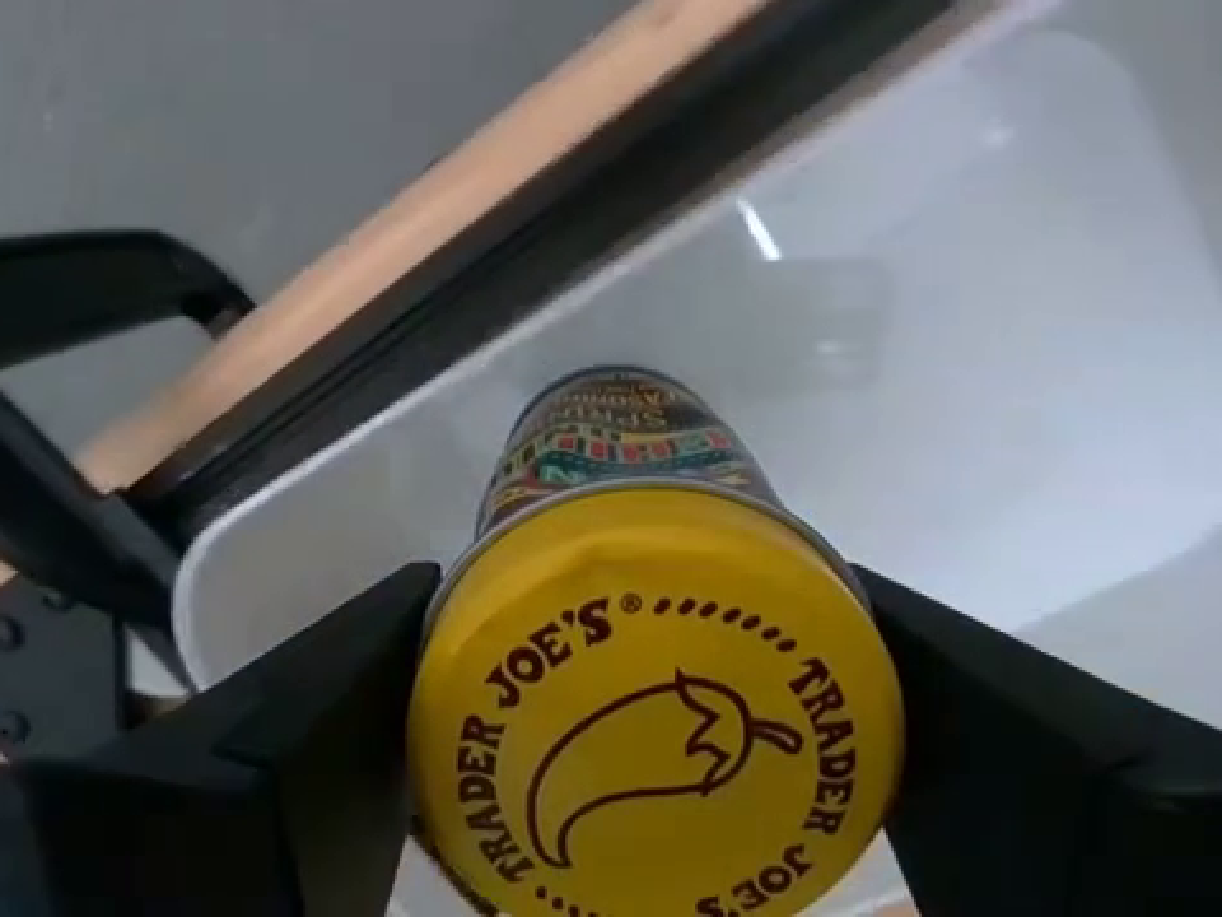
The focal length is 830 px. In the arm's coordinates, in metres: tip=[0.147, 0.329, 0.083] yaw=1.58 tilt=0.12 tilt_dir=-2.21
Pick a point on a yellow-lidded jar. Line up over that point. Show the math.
Yellow-lidded jar: at (655, 701)
Going straight down, the gripper lands at: (635, 610)
Offset right in the picture ≈ 0.002 m
Offset up in the picture ≈ 0.007 m, after correcting for the viewing angle (in raw pixels, the point is below the landing spot)
Picture right, in the arm's axes = (cos(yaw), sin(yaw)) = (cos(1.58), sin(1.58)) = (-0.009, 1.000)
Picture up, in the arm's axes = (-sin(yaw), cos(yaw)) = (-1.000, -0.009)
Move = offset right * picture right + offset up * picture up = 0.002 * (-0.009, 1.000) + 0.007 * (-1.000, -0.009) = (-0.007, 0.002) m
Target = tip + move = (0.147, 0.329) + (-0.007, 0.002) = (0.140, 0.331) m
Length of the move = sqrt((-0.007)^2 + 0.002^2) = 0.007 m
Already lined up (within 0.02 m)? 0.007 < 0.02, so yes
